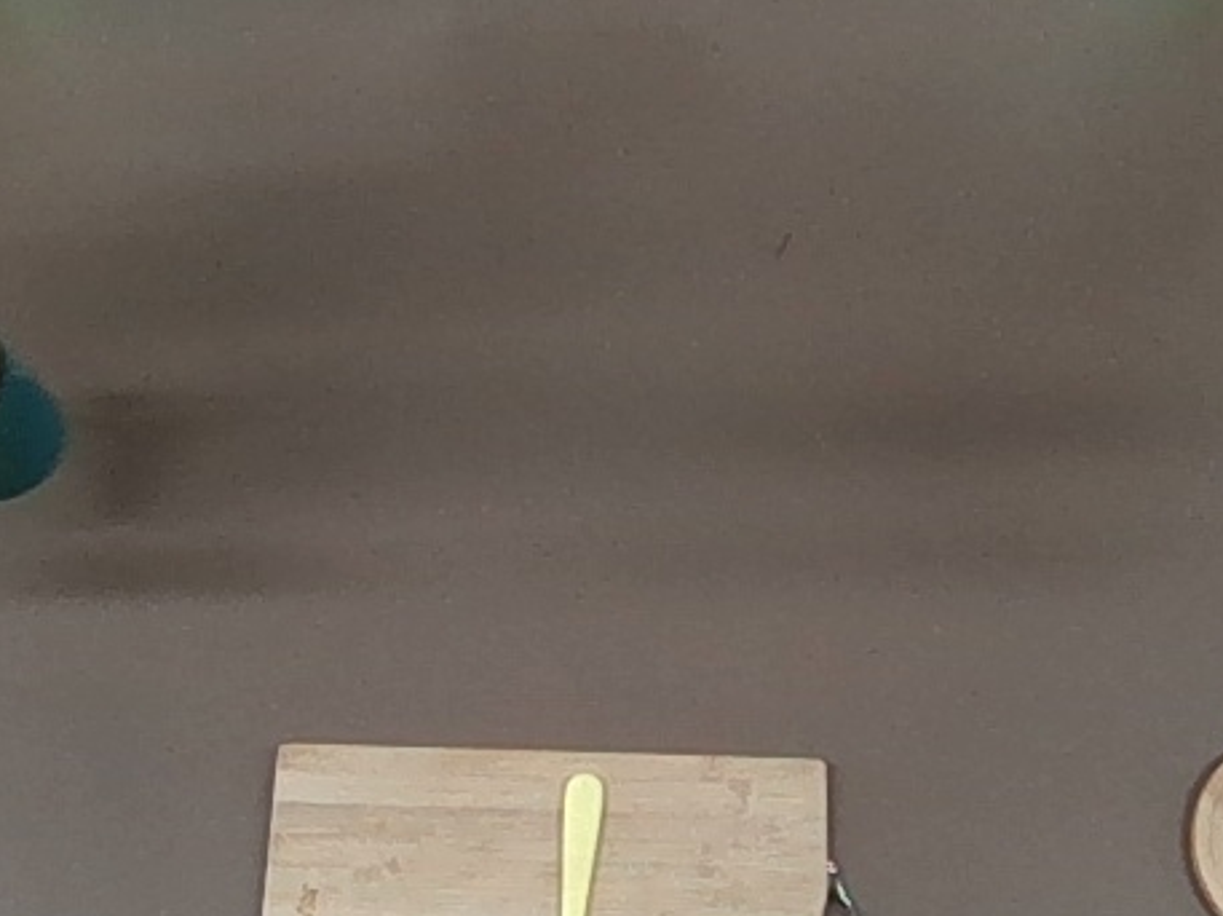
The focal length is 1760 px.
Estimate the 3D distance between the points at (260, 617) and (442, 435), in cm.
16.6
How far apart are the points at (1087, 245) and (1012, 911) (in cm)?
44.8
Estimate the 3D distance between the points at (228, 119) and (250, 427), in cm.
23.4
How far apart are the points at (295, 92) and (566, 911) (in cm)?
60.0
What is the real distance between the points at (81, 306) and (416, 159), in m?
0.249
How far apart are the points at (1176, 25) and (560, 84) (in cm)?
44.0
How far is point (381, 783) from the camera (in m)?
1.055
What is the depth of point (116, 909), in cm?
104.7
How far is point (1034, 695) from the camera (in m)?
1.082
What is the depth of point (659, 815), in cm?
104.7
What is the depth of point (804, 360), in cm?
116.4
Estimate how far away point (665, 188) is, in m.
1.212
